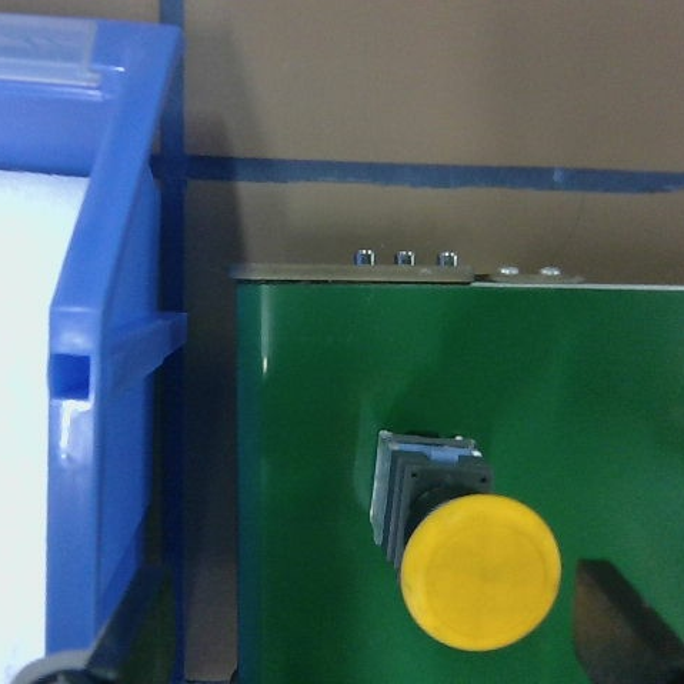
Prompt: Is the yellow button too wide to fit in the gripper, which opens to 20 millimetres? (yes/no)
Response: Yes

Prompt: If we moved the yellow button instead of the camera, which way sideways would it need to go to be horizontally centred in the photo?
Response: Left

